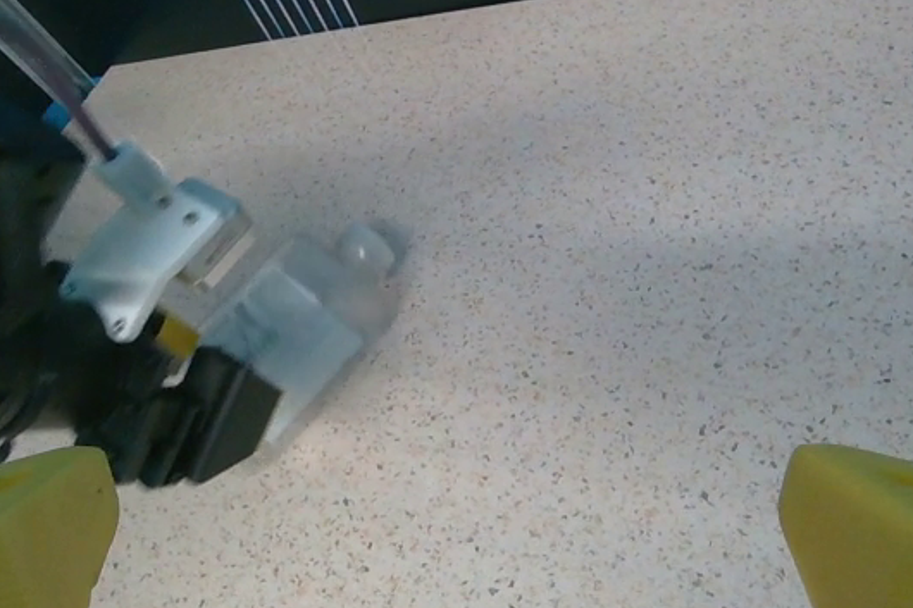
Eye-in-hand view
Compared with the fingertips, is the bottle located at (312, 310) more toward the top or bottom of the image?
top
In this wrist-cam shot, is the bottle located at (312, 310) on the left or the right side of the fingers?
left
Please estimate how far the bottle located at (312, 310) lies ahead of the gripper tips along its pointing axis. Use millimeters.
293
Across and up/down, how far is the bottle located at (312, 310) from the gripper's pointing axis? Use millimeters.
80 left, 163 down
